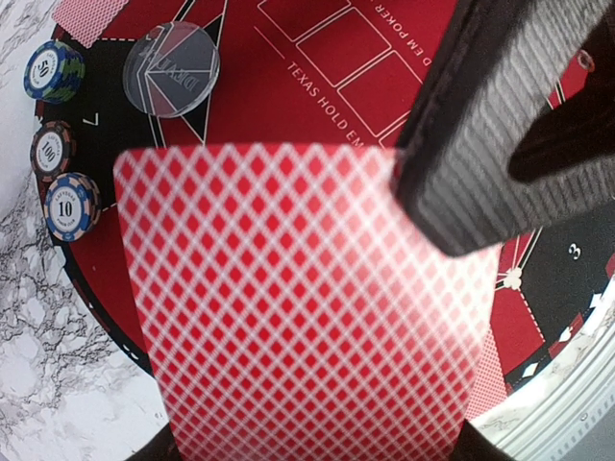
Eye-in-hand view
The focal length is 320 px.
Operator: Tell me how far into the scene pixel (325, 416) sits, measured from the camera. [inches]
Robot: 2.2 in.
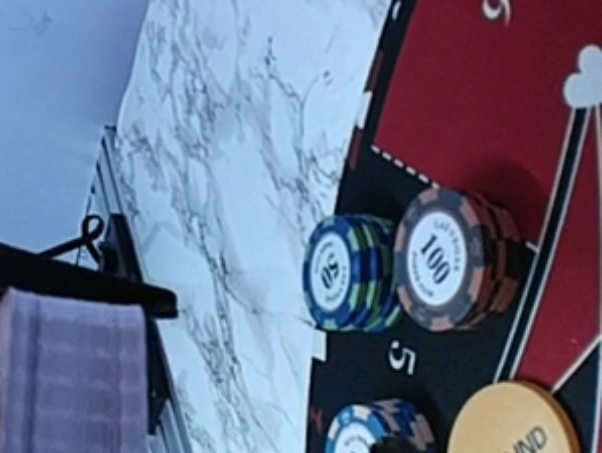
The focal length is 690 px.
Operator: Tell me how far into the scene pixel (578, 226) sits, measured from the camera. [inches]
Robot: 6.7 in.
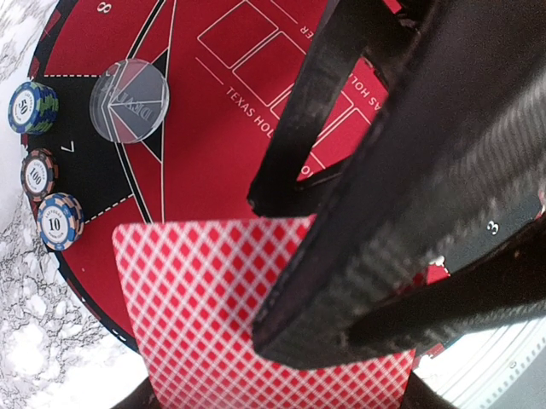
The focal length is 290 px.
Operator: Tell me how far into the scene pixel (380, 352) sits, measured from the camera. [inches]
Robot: 1.8 in.
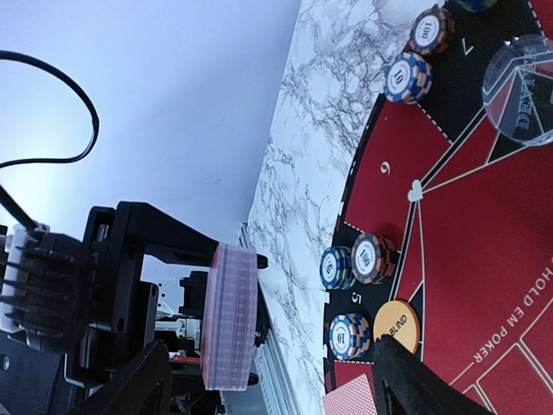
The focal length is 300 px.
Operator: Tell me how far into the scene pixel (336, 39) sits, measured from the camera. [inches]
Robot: 13.5 in.
